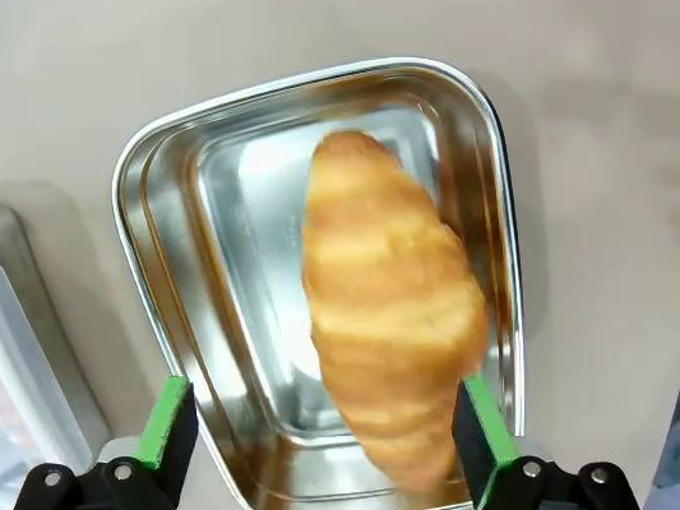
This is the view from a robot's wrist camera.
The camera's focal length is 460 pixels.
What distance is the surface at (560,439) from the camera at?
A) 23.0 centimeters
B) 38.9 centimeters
A)
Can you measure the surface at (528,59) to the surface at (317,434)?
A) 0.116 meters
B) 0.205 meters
B)
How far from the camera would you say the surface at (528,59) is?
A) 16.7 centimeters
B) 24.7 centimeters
A)
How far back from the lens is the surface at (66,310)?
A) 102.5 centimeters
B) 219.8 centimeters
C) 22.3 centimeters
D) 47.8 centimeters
C)
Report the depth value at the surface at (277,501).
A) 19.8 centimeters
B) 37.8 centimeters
A)
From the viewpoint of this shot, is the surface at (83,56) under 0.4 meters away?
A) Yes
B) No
A)
